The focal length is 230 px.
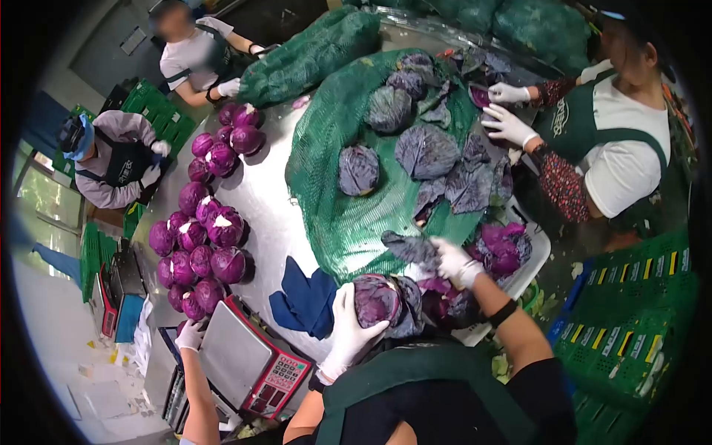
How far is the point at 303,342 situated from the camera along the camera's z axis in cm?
56.5

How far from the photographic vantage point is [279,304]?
0.577 meters

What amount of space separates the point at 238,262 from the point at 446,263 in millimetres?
548

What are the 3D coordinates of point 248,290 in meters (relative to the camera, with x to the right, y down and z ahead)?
(-0.348, 0.226, 0.637)

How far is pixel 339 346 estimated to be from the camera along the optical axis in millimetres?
397

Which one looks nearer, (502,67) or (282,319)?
(282,319)

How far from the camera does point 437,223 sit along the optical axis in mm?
557

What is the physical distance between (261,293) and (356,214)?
372 mm

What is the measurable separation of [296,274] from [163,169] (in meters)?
1.071

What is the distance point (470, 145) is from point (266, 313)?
774 mm

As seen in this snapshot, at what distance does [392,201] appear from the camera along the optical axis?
614 millimetres

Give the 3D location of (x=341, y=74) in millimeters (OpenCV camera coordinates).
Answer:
(-55, -461, 616)

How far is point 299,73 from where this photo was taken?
0.722m

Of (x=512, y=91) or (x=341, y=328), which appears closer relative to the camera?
(x=341, y=328)

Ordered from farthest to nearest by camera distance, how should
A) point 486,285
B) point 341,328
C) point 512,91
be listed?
point 512,91
point 341,328
point 486,285

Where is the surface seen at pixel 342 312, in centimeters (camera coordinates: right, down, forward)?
(-3.2, 18.8, 43.3)

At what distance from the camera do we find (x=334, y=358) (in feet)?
1.255

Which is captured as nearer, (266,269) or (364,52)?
(266,269)

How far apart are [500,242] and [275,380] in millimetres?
929

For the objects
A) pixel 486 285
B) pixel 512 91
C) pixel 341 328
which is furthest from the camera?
pixel 512 91

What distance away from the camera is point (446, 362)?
0.243m

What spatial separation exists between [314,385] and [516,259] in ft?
2.876

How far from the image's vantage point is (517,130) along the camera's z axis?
1.557ft
